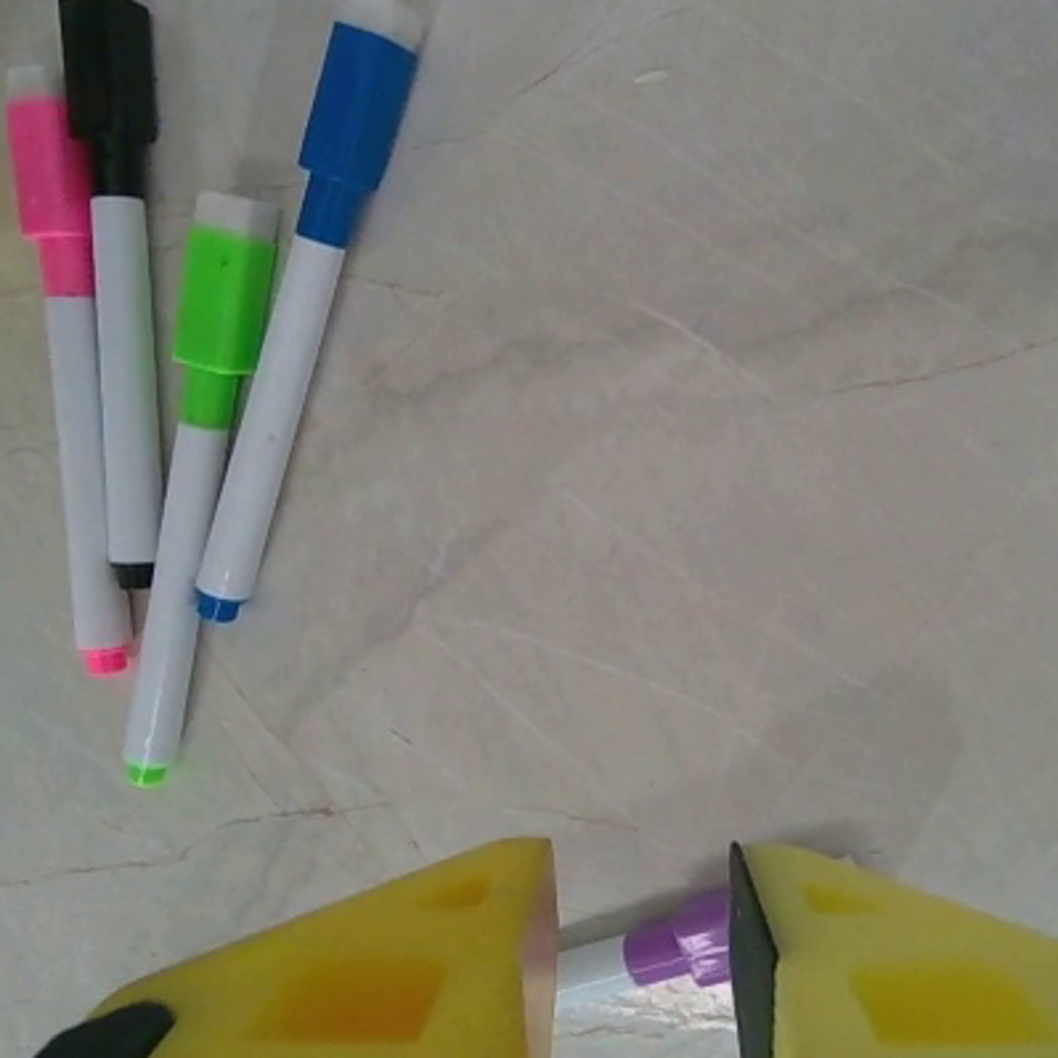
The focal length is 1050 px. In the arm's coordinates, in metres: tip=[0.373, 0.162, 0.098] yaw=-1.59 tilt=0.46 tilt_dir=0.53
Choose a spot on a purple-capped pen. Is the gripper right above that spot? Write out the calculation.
Purple-capped pen: pixel (690, 950)
Spot straight below the gripper: (769, 675)
Error right in the image ≈ -0.012 m
Error up in the image ≈ -0.046 m
Image right, in the arm's axes = (cos(yaw), sin(yaw)) = (cos(-1.59), sin(-1.59)) = (-0.019, -1.000)
Image up, in the arm's axes = (-sin(yaw), cos(yaw)) = (1.000, -0.019)
Move = error right × image right + error up × image up = -0.012 × (-0.019, -1.000) + (-0.046) × (1.000, -0.019) = (-0.046, 0.013) m
Target = tip + move = (0.373, 0.162) + (-0.046, 0.013) = (0.327, 0.175) m
Length of the move = √((-0.046)² + 0.013²) = 0.048 m
Lined up (within 0.02 m)? 0.048 ≥ 0.02, so no
